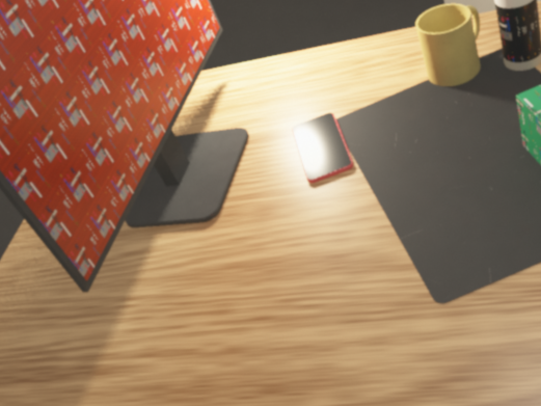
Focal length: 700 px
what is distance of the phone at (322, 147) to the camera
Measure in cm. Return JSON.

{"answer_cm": 108.6}

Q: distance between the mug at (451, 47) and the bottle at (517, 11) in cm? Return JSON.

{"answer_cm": 10.8}

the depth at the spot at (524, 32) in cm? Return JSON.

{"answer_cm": 102.1}

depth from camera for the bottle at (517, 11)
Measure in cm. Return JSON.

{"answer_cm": 99.9}

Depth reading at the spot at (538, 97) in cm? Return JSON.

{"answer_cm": 87.4}

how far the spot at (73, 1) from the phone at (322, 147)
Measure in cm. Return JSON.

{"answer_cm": 42.2}

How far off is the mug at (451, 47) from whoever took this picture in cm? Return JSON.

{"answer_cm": 105.0}

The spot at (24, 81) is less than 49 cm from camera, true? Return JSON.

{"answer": false}

